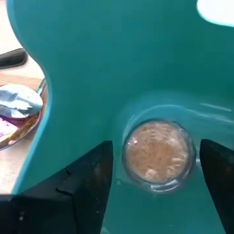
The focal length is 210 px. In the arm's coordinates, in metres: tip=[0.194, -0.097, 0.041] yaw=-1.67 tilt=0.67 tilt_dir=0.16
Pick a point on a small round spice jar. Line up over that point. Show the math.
Small round spice jar: at (158, 155)
Going straight down, the gripper lands at: (162, 151)
Offset right in the image ≈ -0.002 m
Offset up in the image ≈ -0.002 m
Image right, in the arm's axes = (cos(yaw), sin(yaw)) = (cos(-1.67), sin(-1.67)) = (-0.099, -0.995)
Image up, in the arm's axes = (-sin(yaw), cos(yaw)) = (0.995, -0.099)
Move = offset right * image right + offset up * image up = -0.002 * (-0.099, -0.995) + (-0.002) * (0.995, -0.099) = (-0.002, 0.002) m
New position = tip + move = (0.194, -0.097) + (-0.002, 0.002) = (0.192, -0.095) m
Distance to move = sqrt((-0.002)^2 + 0.002^2) = 0.003 m
Lined up before the move (within 0.02 m)? 0.003 < 0.02, so yes
